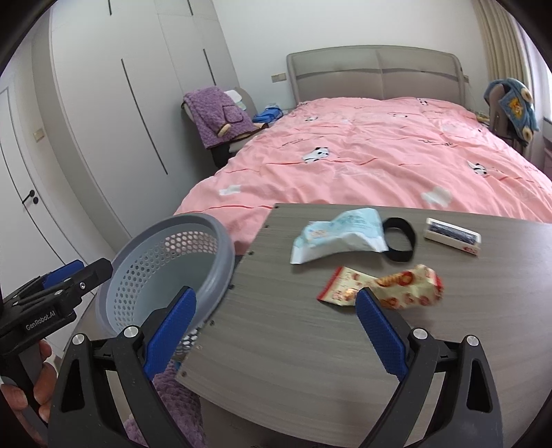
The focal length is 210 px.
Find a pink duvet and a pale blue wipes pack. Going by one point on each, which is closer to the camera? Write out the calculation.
Pink duvet: pixel (380, 155), depth ≈ 56.5 cm
Pale blue wipes pack: pixel (340, 234), depth ≈ 22.7 cm
Compare the depths: 22.7 < 56.5
Closer: pale blue wipes pack
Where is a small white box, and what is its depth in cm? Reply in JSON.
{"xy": [452, 236], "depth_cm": 20.2}
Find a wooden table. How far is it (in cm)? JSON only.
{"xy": [293, 345], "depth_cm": 18.3}
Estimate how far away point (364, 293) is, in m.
0.10
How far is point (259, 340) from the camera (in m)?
0.20
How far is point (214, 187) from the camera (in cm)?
66.4
